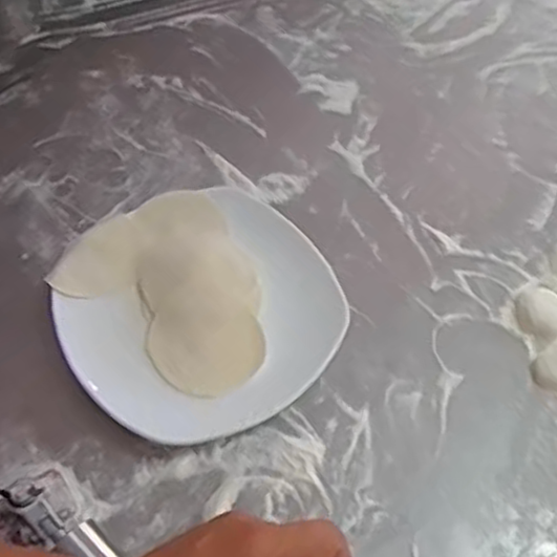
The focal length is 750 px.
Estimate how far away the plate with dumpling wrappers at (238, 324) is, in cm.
51.1
